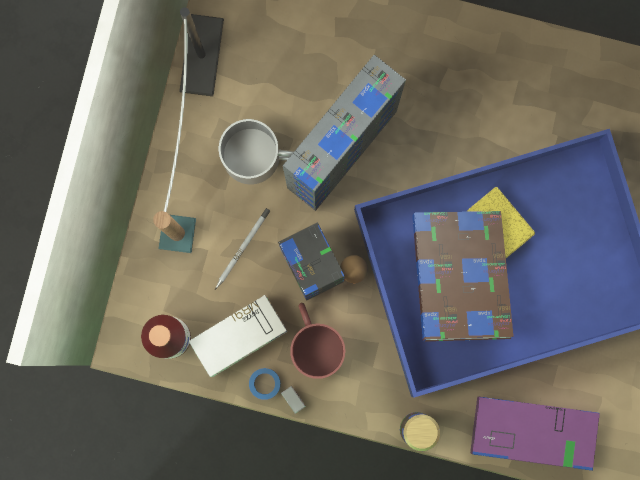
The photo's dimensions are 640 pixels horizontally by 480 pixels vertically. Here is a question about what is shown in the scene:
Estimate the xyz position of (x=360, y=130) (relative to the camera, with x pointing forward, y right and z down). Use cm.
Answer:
(232.8, 5.5, -15.0)

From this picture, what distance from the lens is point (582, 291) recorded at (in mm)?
2609

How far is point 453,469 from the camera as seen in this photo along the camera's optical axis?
3449 mm

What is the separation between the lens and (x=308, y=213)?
2622mm

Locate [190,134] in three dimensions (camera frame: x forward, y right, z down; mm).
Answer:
(2631, -200, -163)

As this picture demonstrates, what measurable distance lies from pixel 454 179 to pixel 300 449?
3.502 feet

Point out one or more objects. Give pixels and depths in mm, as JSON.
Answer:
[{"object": "box", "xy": [344, 133], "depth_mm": 2328}]

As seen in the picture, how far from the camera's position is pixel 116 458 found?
345.2 cm

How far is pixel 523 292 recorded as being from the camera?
8.560 feet

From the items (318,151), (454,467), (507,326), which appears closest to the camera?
(318,151)

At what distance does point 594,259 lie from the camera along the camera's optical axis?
2613 mm

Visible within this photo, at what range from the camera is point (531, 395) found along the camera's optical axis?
2601 millimetres

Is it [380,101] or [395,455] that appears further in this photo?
[395,455]

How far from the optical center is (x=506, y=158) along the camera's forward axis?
262.7 centimetres

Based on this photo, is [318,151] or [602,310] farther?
[602,310]

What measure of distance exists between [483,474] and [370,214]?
1.009 m

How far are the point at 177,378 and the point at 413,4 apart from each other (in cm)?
68.5

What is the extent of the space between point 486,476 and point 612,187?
1.005 metres
